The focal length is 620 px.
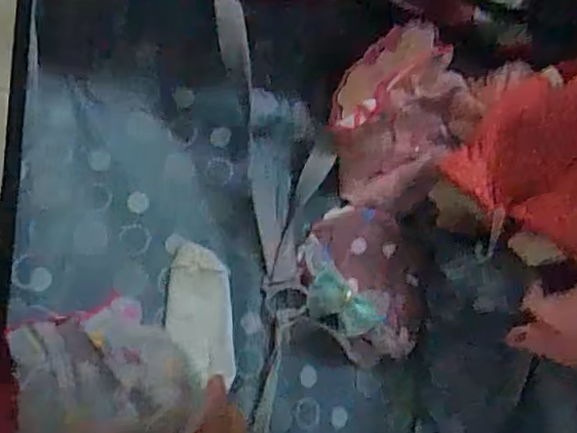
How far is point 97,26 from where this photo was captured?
44.3cm

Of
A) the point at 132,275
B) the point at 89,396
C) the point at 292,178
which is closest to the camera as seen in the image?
the point at 89,396

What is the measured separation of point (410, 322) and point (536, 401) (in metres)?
0.12

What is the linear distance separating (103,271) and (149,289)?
0.123ft

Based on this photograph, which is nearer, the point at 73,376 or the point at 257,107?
the point at 73,376

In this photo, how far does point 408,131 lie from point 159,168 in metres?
0.22

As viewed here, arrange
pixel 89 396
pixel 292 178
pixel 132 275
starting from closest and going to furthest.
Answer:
1. pixel 89 396
2. pixel 132 275
3. pixel 292 178

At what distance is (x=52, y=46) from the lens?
433mm

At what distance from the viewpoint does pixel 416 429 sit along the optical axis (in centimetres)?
54.0

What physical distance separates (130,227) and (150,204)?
0.02 meters

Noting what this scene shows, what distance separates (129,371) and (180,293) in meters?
0.09

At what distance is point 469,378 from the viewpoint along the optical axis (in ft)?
1.76

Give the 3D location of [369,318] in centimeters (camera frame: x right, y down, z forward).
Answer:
(6.8, 8.7, 52.4)

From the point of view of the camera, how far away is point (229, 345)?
47.5 cm

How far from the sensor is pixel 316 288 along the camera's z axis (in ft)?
1.67

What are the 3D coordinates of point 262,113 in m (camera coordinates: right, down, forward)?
(-0.022, -0.087, 0.520)

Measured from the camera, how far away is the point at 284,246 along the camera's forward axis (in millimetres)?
516

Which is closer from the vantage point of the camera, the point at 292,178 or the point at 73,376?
the point at 73,376

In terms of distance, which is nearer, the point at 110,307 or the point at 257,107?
the point at 110,307

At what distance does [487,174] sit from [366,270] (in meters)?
0.13

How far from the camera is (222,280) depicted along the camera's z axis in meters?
0.49

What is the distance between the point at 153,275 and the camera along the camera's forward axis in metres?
0.48

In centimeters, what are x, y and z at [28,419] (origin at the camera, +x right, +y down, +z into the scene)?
(-16.1, 12.5, 38.1)
